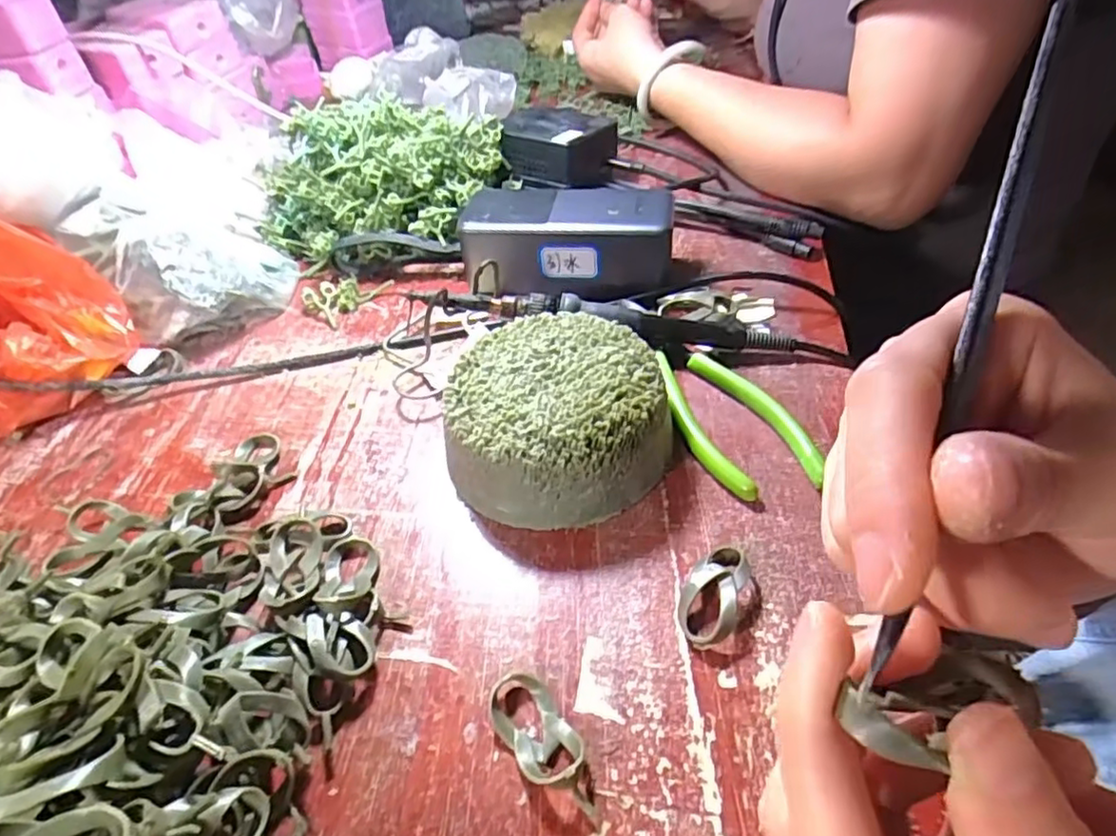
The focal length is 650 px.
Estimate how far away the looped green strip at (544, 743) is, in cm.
22.4
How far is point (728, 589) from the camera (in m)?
0.252
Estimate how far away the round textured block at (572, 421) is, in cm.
31.1
